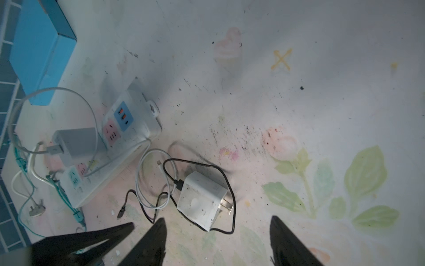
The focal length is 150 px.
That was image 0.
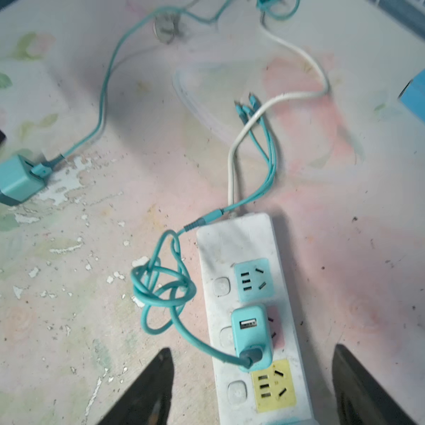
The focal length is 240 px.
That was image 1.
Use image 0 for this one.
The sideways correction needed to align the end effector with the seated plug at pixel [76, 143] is 216 millimeters to the left.
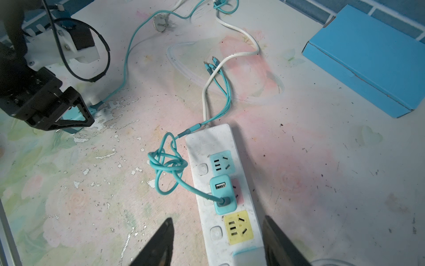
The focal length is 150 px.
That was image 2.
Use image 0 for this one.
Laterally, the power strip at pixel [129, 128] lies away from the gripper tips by 136 millimeters to the left.
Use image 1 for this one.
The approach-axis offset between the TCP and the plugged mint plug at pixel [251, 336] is 58 millimeters.
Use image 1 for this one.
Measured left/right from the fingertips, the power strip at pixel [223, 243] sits 25 millimeters to the left.
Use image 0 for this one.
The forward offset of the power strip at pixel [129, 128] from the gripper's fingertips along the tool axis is 152 millimeters.
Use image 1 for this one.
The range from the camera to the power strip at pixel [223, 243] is 239 millimeters.
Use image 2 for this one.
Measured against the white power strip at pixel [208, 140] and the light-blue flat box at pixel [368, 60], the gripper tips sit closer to the white power strip.
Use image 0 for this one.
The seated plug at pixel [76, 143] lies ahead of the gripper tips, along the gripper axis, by 138 millimeters.
